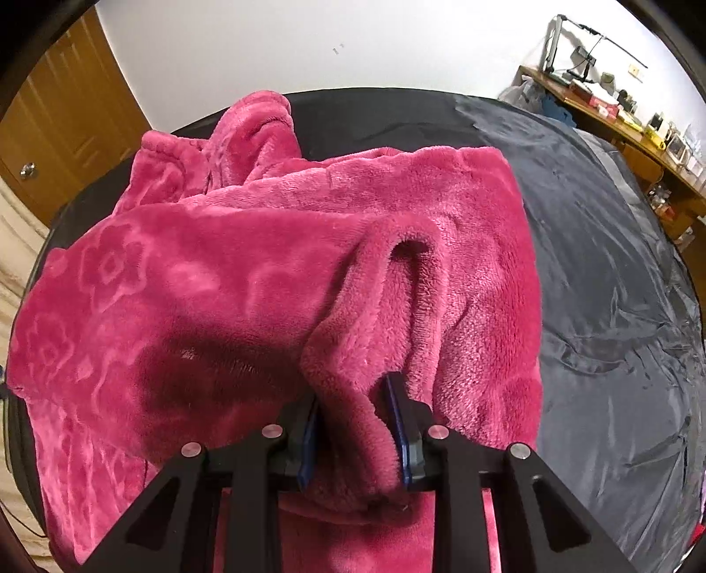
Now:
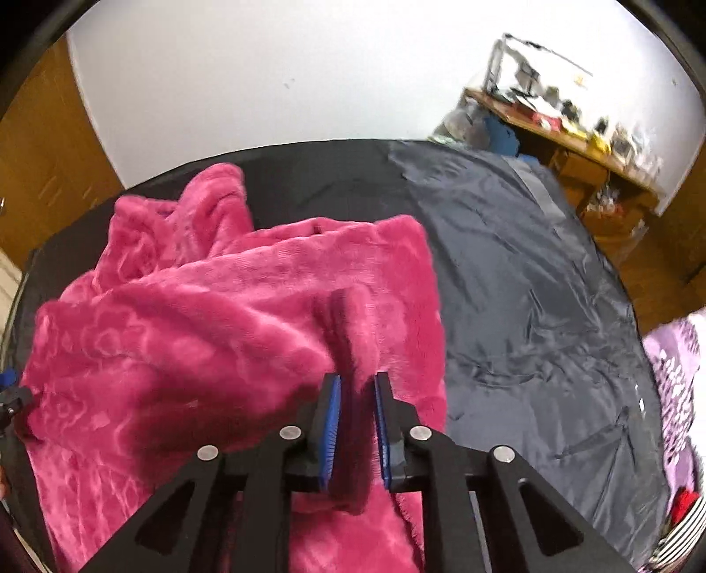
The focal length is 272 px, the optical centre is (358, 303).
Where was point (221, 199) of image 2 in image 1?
[265, 123]
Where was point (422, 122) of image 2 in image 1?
hidden
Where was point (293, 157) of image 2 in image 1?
[350, 100]
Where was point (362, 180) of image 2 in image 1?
[429, 126]
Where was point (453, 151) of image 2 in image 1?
[522, 113]
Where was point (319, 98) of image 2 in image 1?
[370, 66]
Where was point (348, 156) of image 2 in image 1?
[411, 102]
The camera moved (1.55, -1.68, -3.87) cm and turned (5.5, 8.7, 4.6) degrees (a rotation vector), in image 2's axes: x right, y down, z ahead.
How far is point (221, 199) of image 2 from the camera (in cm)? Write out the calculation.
Match in image 1: (265, 123)
Lens distortion: too large to triangulate
Depth by eye ~ 18.4 cm
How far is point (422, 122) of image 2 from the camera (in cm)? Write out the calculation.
Match in image 1: hidden, so can't triangulate
Depth by eye ~ 116.5 cm
